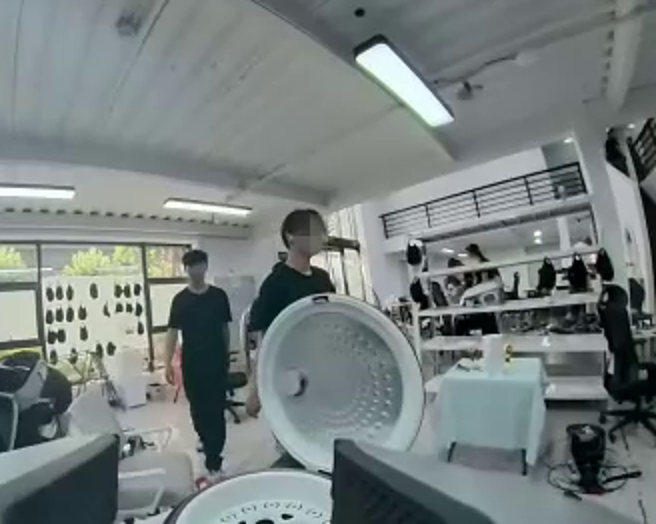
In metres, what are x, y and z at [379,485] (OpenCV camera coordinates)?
(0.016, 0.055, 0.067)

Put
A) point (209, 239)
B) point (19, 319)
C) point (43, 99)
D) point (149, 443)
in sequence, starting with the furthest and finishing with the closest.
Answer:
point (209, 239) → point (19, 319) → point (149, 443) → point (43, 99)

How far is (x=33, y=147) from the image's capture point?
1729 mm

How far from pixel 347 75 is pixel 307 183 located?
6.806 feet

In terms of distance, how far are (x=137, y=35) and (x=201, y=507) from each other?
2200 mm

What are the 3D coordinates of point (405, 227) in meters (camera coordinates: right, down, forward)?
(1.152, -0.522, 4.684)

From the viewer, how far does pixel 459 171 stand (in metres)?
3.780

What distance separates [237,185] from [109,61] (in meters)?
2.181

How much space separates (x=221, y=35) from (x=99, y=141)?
1585 mm

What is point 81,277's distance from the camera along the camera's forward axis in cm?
349.5

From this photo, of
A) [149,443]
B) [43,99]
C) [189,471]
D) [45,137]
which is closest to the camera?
[189,471]

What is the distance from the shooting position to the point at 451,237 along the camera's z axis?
145.00 inches

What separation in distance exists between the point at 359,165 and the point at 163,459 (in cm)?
366.3

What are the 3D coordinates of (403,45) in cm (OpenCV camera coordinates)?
(61.1, -152.5, 201.4)

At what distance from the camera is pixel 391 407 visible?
15.07 inches

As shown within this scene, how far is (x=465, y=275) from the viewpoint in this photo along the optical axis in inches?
135.34

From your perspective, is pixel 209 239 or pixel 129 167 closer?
pixel 129 167

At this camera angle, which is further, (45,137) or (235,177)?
(235,177)

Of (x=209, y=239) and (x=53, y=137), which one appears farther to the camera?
(x=209, y=239)

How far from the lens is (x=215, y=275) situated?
4796mm

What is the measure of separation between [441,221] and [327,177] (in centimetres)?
173.0

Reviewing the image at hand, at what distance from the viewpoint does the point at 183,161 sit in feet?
9.711

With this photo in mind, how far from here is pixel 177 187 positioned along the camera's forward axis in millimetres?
3371
